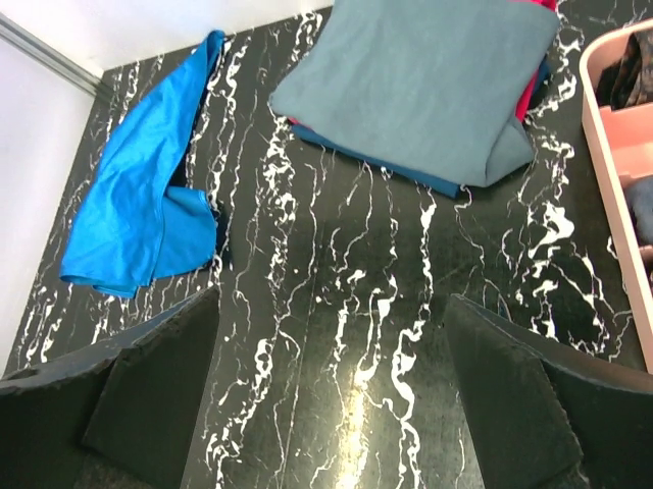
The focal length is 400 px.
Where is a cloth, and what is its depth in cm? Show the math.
Position in the image: (141, 229)
Edge pixels: (125, 295), (203, 41)
Apparent size = sqrt((203 - 125)^2 + (295 - 41)^2) = 266 px
Actual size: about 44.0 cm
Distance = focal length * actual size / apparent size = 400 * 44.0 / 266 = 66.2 cm
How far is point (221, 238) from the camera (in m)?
0.559
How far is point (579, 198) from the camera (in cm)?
37.7
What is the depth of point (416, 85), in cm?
43.7
